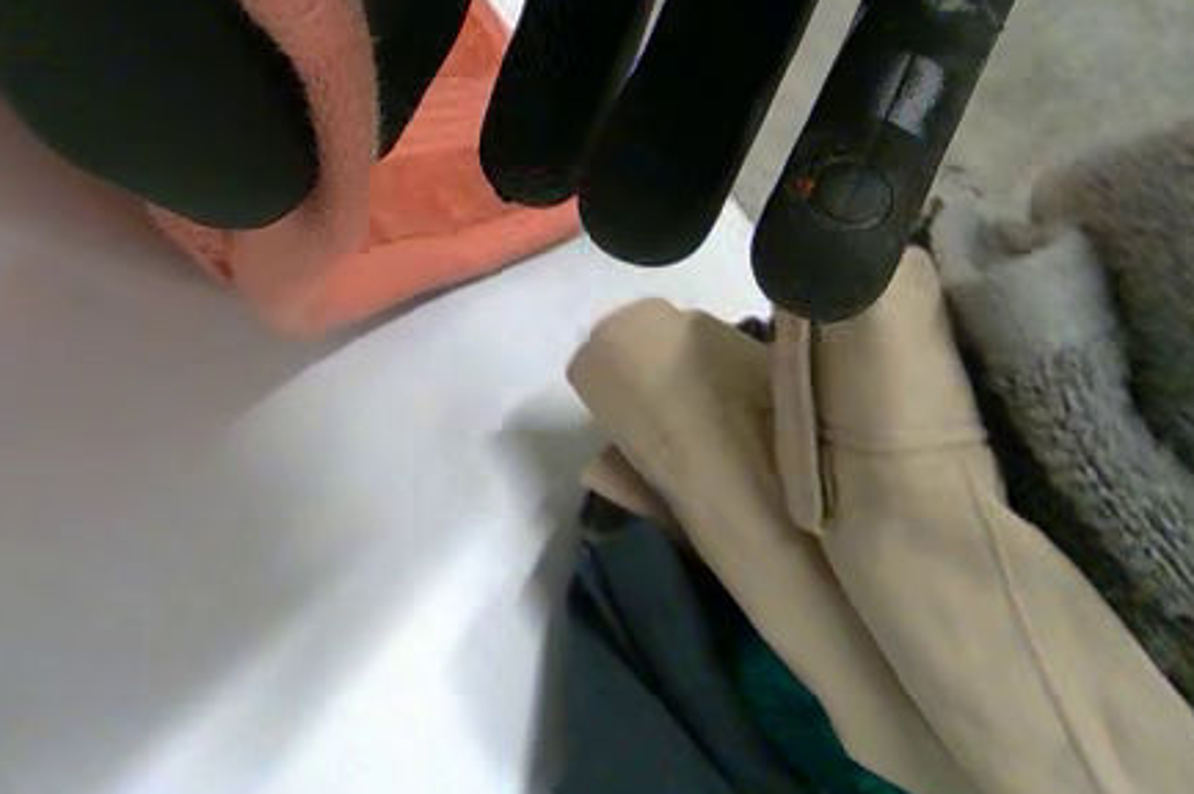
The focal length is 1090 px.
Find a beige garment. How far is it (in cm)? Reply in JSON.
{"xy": [1007, 649], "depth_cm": 19.3}
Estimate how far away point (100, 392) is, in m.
0.209
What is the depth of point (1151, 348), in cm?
18.9
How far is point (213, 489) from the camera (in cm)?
21.7
